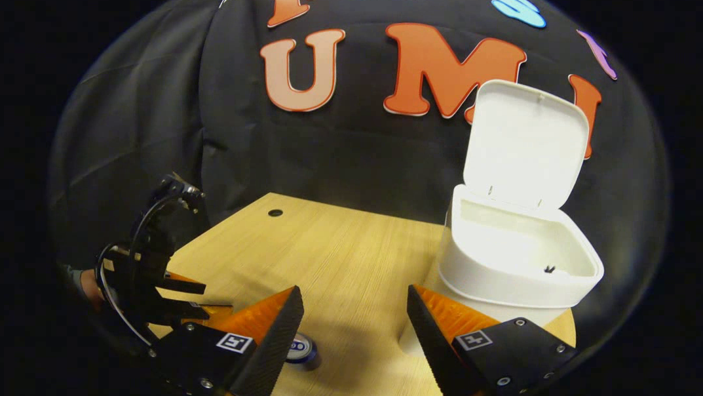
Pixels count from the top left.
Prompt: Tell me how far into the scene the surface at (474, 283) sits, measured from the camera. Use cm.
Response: about 13.9 cm

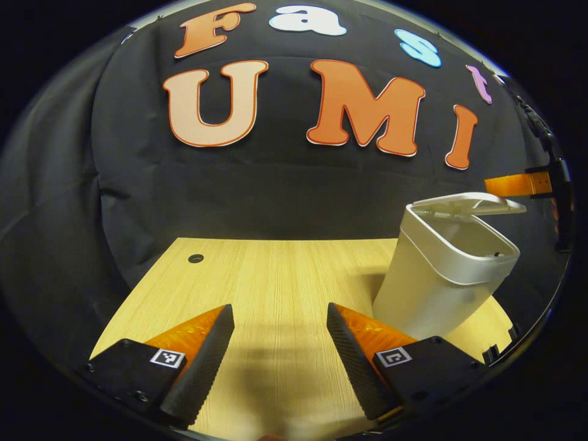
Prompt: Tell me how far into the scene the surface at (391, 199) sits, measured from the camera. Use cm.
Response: about 61.5 cm

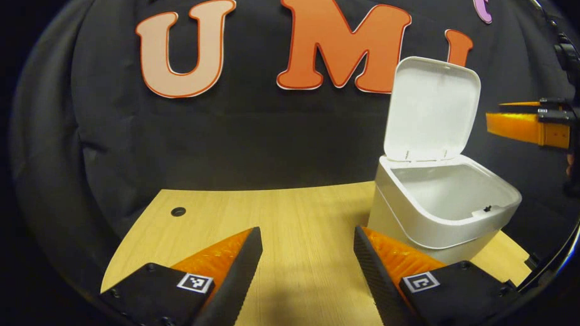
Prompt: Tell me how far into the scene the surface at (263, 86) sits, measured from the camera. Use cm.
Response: about 45.8 cm

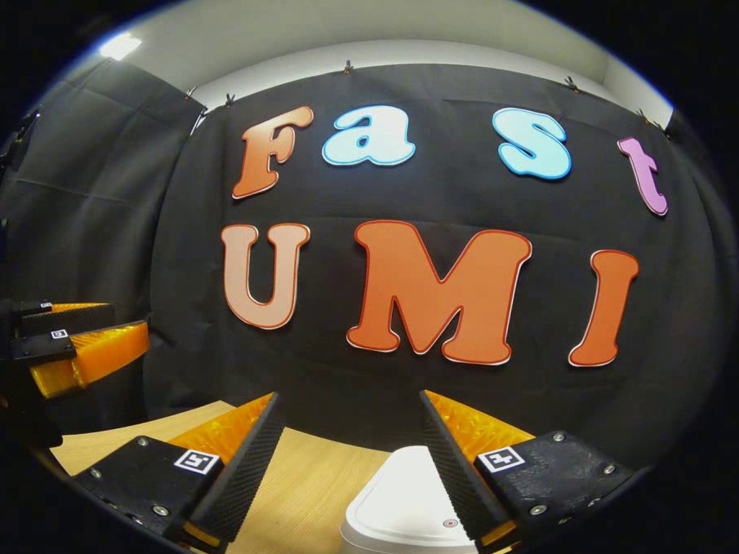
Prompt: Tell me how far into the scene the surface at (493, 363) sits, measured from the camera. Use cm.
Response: about 44.7 cm

